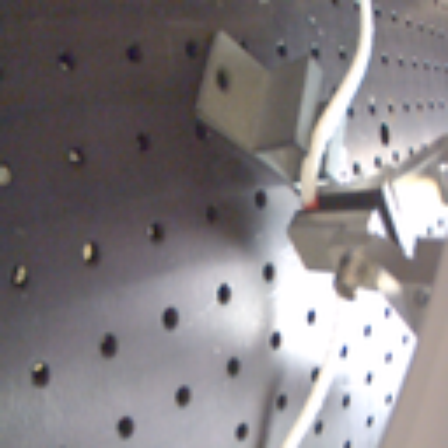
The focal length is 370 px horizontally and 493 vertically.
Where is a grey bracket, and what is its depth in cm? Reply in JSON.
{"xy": [267, 113], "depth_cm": 14.4}
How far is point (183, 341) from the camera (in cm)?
13.5
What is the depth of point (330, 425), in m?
0.189
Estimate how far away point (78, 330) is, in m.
0.112
